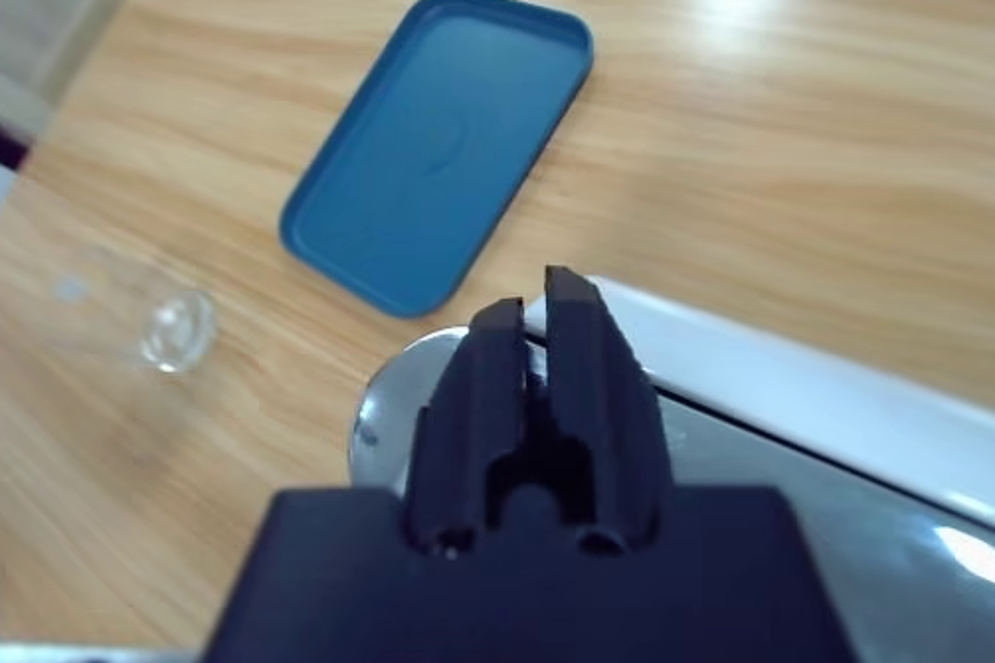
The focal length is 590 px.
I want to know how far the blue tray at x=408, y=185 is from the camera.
It's 41.2 cm away.
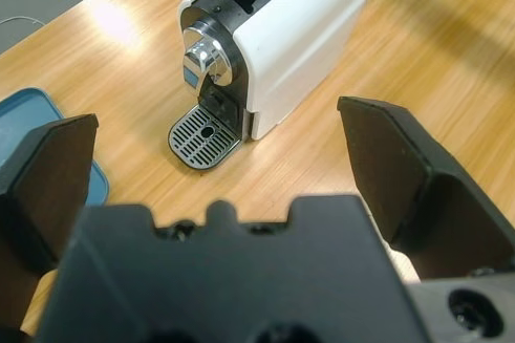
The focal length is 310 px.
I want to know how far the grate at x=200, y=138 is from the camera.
It's 42.0 cm away.
